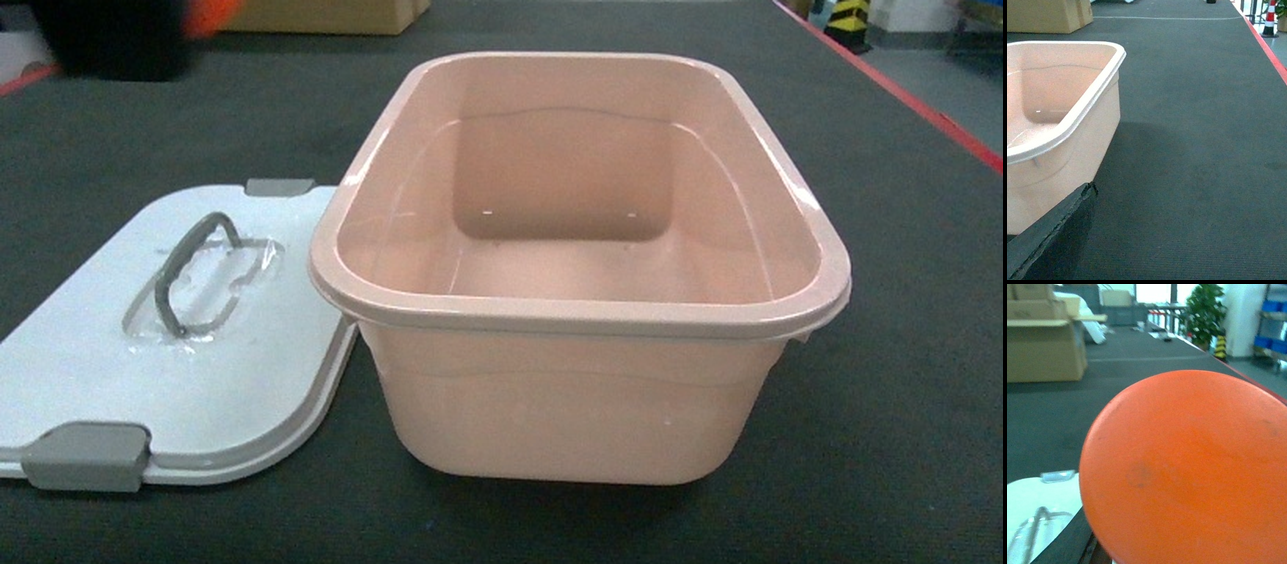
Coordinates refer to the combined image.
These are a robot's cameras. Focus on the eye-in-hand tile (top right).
Determine the left-right offset of the box at (1022, 178) from the fingertips.
(A) right: 6.2 inches
(B) left: 6.2 inches
(B) left: 6.2 inches
How far is the box at (1022, 178) in front of your fingers, counting only the direction they point?
(A) 1.3 inches
(B) 2.5 inches
(C) 4.8 inches
(D) 0.7 inches
(C) 4.8 inches
